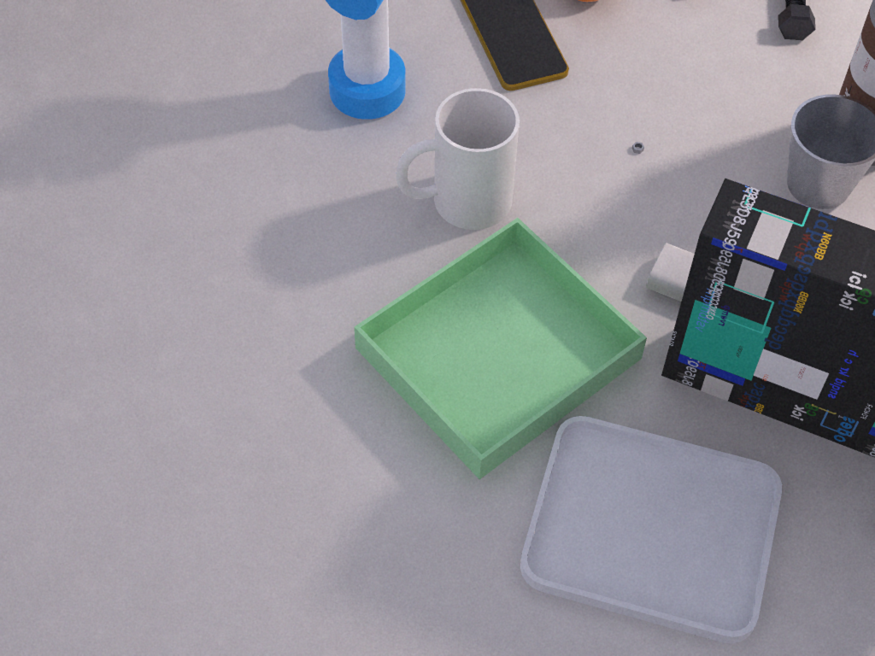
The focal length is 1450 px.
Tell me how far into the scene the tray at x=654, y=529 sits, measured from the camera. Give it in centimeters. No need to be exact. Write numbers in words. One hundred thirteen centimetres
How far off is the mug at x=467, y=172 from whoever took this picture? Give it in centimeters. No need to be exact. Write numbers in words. One hundred twenty-two centimetres
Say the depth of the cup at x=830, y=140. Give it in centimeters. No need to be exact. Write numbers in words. One hundred thirty-two centimetres
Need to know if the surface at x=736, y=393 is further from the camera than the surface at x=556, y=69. No
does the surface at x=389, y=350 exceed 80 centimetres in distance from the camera Yes
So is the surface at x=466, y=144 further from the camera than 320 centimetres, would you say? No
